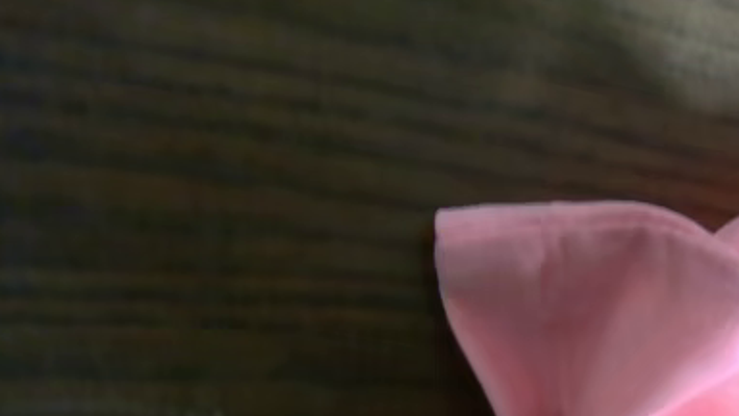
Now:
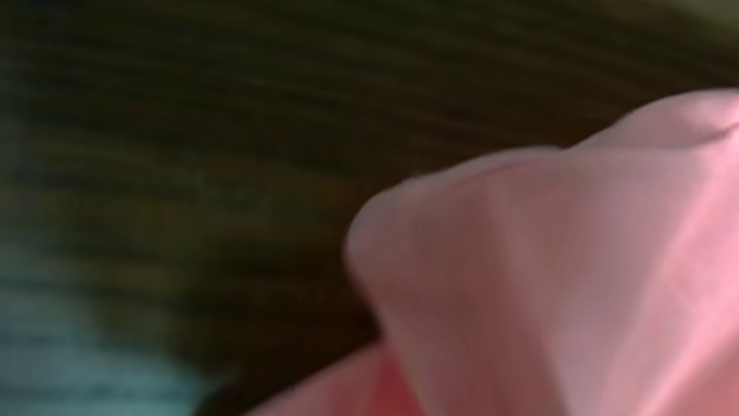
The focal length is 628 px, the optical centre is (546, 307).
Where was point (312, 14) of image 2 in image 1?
[375, 179]
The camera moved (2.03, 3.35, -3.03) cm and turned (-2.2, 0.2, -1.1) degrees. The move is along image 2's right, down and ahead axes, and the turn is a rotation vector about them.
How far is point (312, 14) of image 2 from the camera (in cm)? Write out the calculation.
In image 1: (375, 179)
Lens distortion: small
Without the rotation = (375, 179) rotated by (2.2, -0.2, 1.1) degrees = (374, 150)
Parallax in y = 150 - 14 = 136 px
Pixels from centre = 150 - 307 = -157 px
Depth = (focal length * move down - pixels from centre * move ahead) / parallax = (628 * 3.35 - (-157) * (-3.03)) / 136 = (2103.8 - 475.71) / 136 = 1628.09 / 136 = 12.0 cm
